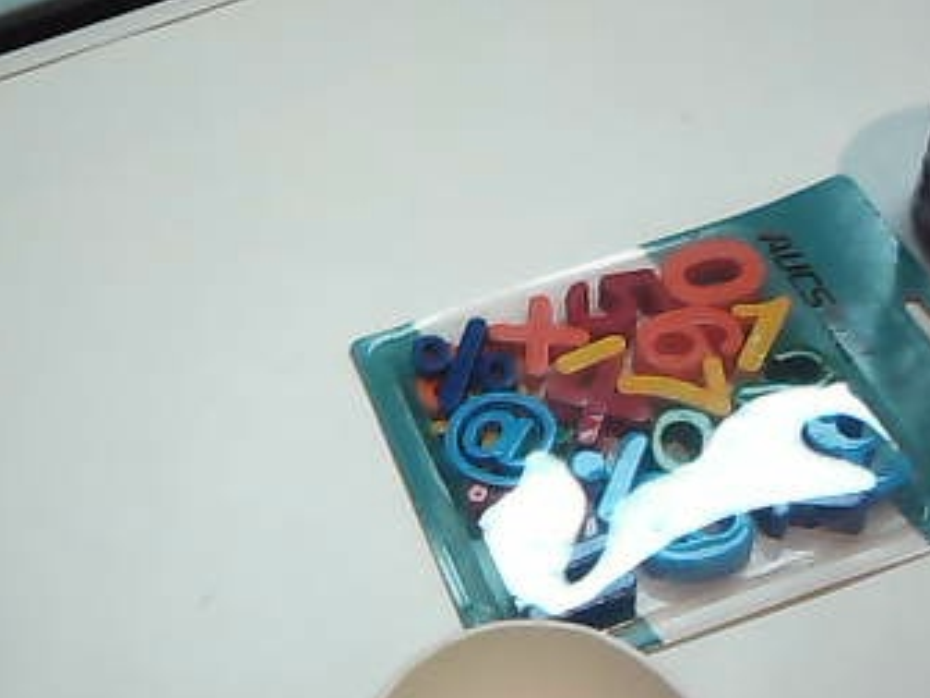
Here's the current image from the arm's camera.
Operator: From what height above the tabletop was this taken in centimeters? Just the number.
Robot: 33.6
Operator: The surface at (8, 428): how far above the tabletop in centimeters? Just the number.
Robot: 0.0
